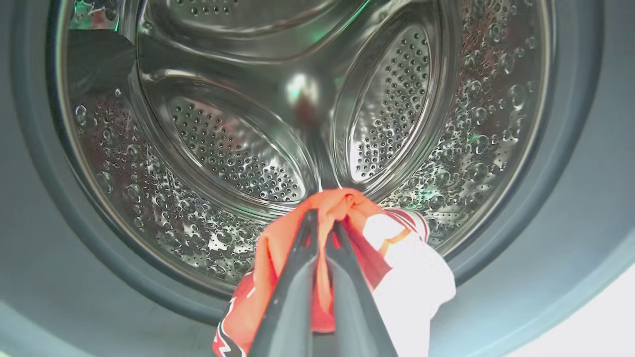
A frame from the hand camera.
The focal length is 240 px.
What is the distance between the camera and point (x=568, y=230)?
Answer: 4.8in
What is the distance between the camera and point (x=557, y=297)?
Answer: 4.8in
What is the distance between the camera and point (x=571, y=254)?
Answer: 4.7in
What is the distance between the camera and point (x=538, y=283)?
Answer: 5.1in
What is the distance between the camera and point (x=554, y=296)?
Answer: 4.8in
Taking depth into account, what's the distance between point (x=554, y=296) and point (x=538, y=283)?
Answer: 0.4in
